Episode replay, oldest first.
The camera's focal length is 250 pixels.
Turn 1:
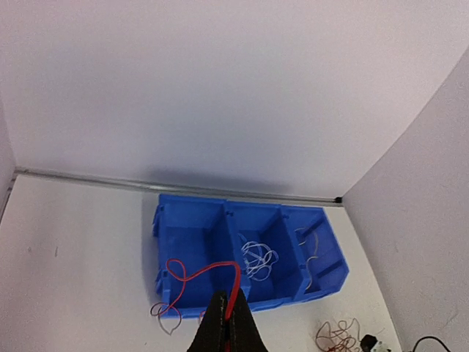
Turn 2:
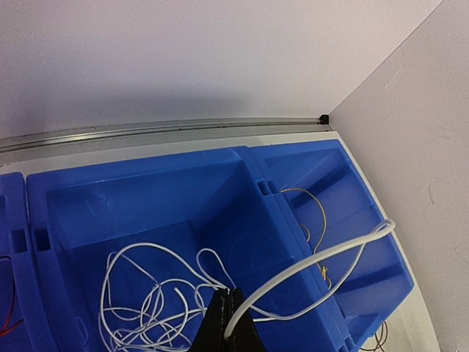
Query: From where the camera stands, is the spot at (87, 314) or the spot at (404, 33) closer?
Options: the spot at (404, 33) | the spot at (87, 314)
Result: the spot at (87, 314)
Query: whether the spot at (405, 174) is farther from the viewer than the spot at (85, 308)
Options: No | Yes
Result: Yes
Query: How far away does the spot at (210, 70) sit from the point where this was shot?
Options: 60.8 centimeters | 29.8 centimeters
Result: 29.8 centimeters
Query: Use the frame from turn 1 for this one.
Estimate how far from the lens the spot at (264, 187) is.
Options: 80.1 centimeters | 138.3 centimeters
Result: 80.1 centimeters
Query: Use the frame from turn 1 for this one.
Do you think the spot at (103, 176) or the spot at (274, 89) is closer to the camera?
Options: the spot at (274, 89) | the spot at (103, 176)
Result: the spot at (274, 89)
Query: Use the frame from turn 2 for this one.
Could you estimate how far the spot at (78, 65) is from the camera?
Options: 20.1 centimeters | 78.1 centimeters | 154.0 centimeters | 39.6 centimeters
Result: 20.1 centimeters
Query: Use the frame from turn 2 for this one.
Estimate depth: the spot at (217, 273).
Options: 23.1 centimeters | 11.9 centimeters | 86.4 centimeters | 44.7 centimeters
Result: 23.1 centimeters
